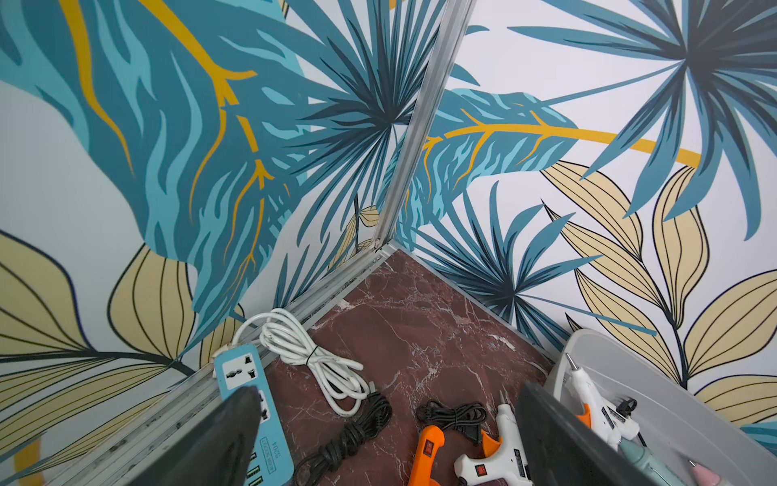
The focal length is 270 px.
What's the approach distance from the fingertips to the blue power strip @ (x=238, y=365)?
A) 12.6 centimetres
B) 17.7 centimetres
B
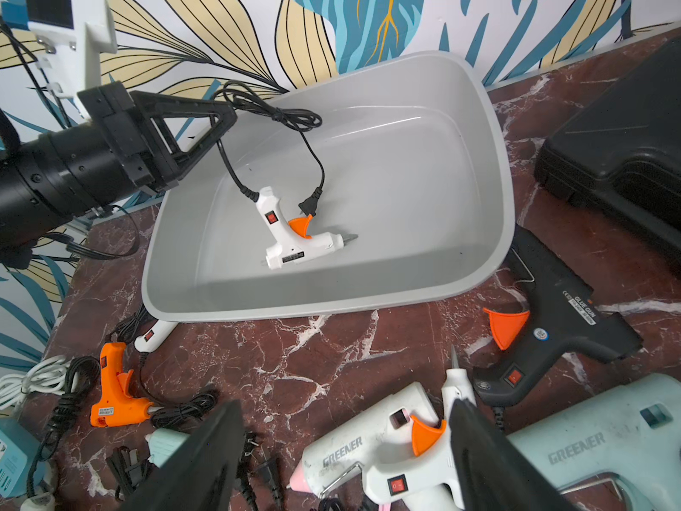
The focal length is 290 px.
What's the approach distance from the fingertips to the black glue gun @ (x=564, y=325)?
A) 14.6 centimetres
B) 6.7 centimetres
A
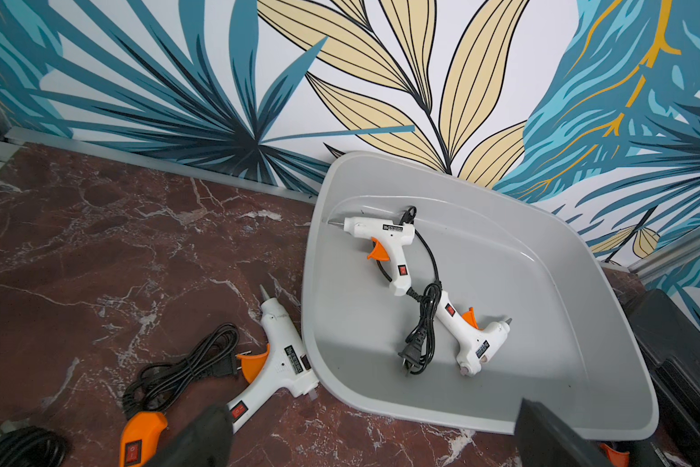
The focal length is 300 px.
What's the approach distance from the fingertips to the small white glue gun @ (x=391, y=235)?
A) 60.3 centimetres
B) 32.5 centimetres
B
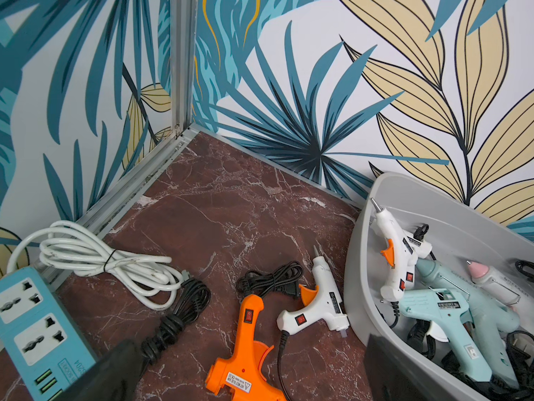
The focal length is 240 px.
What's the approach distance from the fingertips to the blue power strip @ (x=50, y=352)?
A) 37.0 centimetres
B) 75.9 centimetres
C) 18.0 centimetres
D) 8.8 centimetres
D
